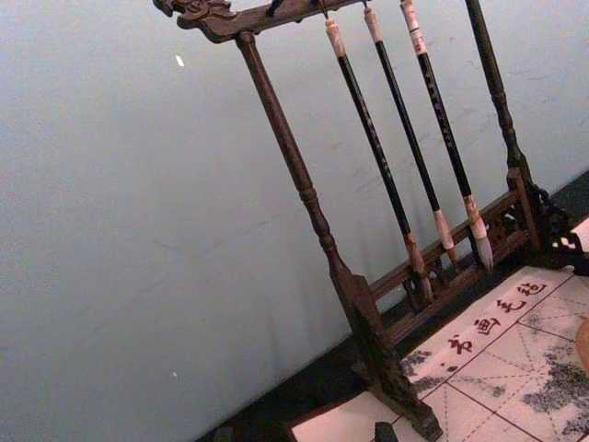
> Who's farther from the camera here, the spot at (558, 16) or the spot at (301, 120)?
The spot at (558, 16)
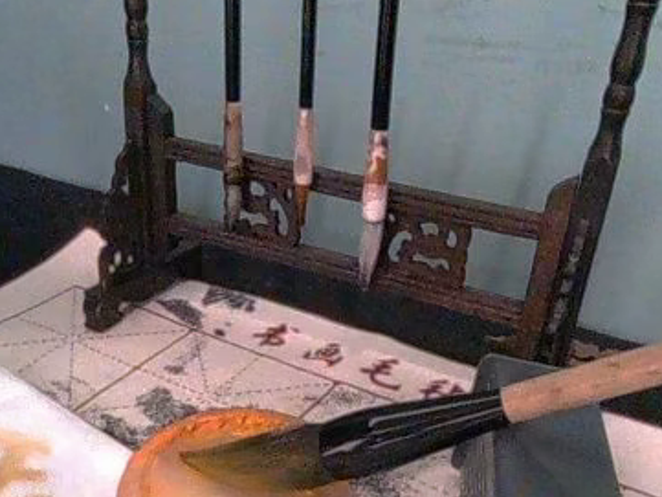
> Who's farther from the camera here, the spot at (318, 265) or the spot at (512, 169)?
The spot at (512, 169)
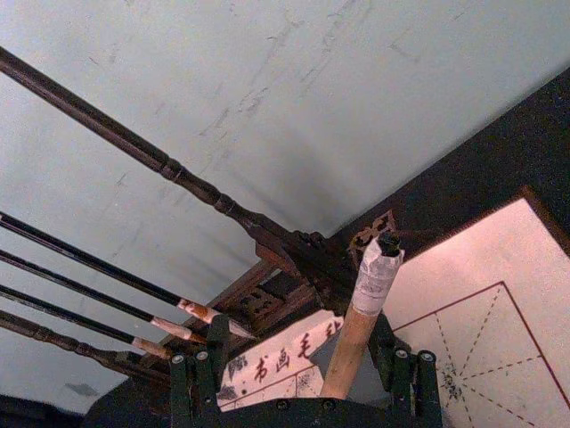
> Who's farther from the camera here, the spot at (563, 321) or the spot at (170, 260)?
The spot at (170, 260)
